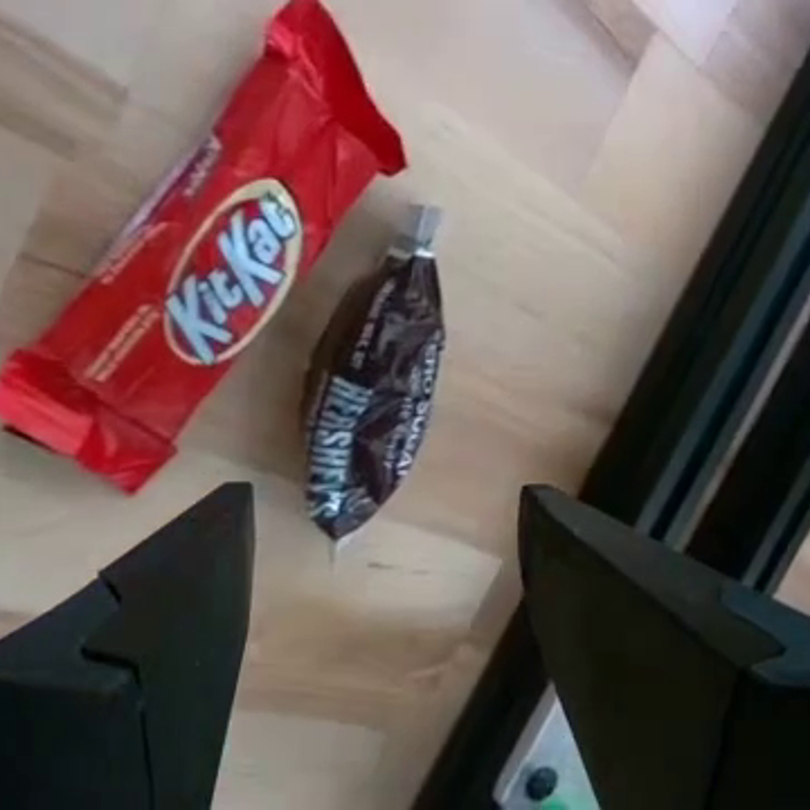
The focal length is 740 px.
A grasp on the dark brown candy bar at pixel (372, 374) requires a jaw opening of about 0.03 m.
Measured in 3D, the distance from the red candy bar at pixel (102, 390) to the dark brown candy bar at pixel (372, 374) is 0.05 m.
